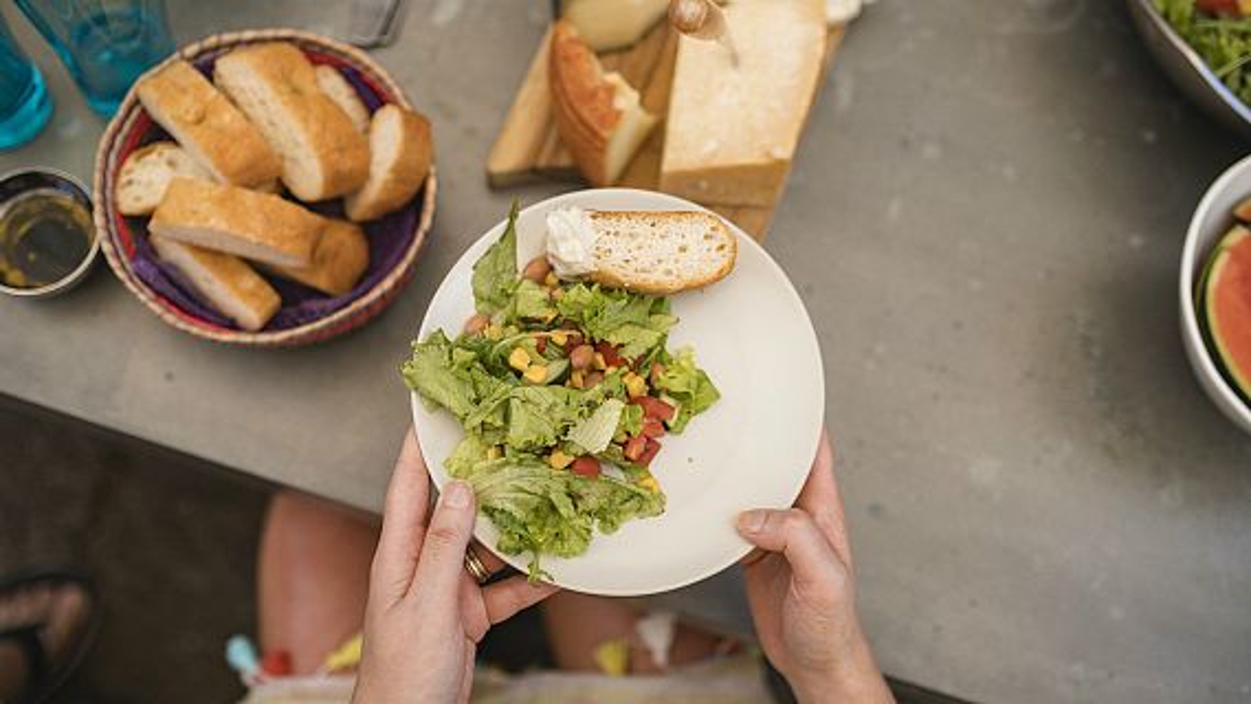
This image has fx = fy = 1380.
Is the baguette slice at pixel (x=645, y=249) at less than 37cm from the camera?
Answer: no
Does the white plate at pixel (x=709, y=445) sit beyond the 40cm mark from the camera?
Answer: yes
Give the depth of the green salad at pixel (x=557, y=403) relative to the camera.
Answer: Estimated at 85.0cm.
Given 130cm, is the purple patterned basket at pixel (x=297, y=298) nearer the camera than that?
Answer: yes
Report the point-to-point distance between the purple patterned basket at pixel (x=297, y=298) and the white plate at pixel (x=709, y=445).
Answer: It comes to 29.9cm.
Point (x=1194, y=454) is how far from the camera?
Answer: Roughly 100.2cm.
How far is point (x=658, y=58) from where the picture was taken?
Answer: Looks like 104.5cm.
